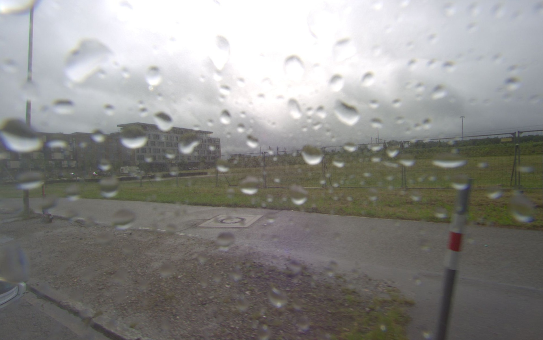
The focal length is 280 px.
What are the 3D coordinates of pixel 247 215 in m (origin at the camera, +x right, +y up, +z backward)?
(-0.66, -1.03, -7.49)

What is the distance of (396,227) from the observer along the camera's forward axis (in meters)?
5.77

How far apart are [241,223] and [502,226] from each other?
5283 millimetres

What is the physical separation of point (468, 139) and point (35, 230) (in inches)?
557

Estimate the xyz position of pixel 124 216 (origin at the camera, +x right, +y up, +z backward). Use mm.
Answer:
(-4525, -1206, -8513)

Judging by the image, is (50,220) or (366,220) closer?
(366,220)

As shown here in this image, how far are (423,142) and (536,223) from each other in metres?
6.03

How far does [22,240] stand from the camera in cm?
659

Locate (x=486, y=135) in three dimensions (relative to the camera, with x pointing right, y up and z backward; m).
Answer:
(7.45, 1.31, -9.63)

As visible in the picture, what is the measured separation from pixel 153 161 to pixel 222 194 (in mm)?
9974

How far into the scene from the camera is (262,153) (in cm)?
1520

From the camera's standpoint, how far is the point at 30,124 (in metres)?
9.71

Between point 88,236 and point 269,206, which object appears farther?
point 269,206

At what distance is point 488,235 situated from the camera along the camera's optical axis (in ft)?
15.8

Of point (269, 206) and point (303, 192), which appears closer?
point (269, 206)

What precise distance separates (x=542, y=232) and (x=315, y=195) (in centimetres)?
682

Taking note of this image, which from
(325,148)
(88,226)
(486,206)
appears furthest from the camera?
(325,148)

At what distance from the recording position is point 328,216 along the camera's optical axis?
22.7ft

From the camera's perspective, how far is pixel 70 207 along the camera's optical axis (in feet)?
36.2

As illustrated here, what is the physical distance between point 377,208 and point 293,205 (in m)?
2.32

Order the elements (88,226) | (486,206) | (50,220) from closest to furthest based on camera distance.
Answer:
1. (486,206)
2. (88,226)
3. (50,220)

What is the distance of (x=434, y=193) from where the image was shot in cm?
996

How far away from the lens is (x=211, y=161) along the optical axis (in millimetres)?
17191
